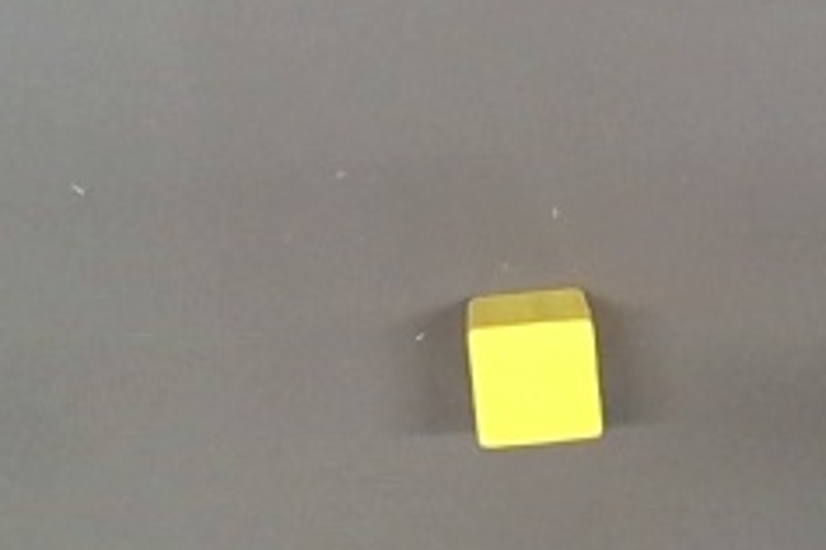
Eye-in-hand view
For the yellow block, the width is 0.050 m.
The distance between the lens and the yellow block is 0.528 m.
